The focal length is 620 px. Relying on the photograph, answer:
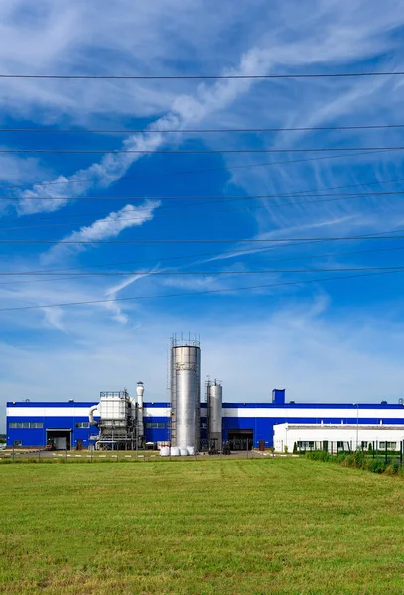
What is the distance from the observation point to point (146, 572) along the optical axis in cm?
1096

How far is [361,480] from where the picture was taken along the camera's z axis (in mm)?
31188

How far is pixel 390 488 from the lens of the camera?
26719 millimetres

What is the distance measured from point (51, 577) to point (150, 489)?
15.7 metres

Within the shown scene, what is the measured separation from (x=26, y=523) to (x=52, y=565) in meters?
5.40

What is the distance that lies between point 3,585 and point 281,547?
18.8 feet

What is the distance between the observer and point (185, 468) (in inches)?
1671

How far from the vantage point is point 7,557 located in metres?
12.2

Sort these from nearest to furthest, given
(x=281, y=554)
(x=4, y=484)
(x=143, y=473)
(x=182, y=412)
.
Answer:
(x=281, y=554) < (x=4, y=484) < (x=143, y=473) < (x=182, y=412)

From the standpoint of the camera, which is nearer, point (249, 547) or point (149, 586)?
point (149, 586)

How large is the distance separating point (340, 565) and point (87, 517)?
8.45 m

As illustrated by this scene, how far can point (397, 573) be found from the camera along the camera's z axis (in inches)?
429

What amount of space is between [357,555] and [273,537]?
237 cm

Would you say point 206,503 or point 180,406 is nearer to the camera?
point 206,503

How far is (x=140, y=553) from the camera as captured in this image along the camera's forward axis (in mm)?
12477

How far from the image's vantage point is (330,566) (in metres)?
11.3

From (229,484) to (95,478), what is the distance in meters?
7.91

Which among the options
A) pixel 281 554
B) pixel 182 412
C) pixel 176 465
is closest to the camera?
pixel 281 554

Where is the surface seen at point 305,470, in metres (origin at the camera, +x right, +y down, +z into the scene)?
(6.61, 11.09, 39.41)

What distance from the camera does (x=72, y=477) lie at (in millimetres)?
33125

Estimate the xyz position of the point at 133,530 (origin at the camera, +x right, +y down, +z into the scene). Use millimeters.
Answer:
(-1694, 5758, 15227)

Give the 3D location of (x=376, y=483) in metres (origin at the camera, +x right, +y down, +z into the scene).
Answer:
(8.33, 8.87, 29.34)

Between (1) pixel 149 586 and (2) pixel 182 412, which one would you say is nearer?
(1) pixel 149 586
